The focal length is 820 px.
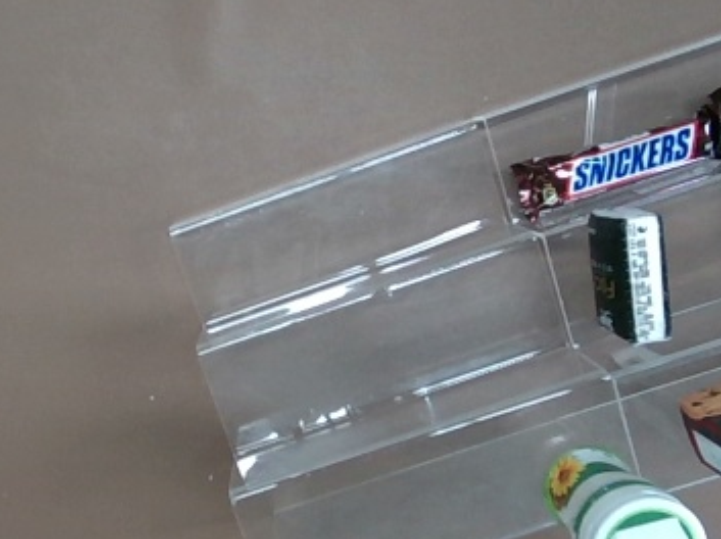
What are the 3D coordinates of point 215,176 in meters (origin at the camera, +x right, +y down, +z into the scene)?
(-0.104, -0.067, 0.577)

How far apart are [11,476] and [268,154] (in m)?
0.316

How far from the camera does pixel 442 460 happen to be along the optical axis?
20.78 inches

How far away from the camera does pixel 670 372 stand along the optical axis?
20.57 inches

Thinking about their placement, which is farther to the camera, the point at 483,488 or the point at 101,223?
the point at 101,223

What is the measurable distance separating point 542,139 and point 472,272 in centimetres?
10.4

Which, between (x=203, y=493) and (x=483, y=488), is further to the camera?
(x=203, y=493)

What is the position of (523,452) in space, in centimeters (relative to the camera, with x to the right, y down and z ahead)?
(9.9, 11.3, 51.4)

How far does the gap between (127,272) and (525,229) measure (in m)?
0.287

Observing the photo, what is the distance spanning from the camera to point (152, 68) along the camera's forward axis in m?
0.564

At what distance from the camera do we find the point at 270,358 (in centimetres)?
59.2

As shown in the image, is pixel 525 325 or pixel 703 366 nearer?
pixel 703 366

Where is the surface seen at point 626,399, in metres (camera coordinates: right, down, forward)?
(0.152, 0.075, 0.492)

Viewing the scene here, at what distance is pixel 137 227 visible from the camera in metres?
0.577

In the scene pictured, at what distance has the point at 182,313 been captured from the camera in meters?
0.588

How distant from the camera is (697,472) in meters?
0.522

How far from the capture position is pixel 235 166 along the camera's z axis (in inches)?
22.71

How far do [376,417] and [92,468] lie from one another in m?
0.220

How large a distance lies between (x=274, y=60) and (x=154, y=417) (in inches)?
10.95

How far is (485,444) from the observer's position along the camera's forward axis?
538 mm

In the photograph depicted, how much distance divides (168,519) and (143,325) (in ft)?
0.503
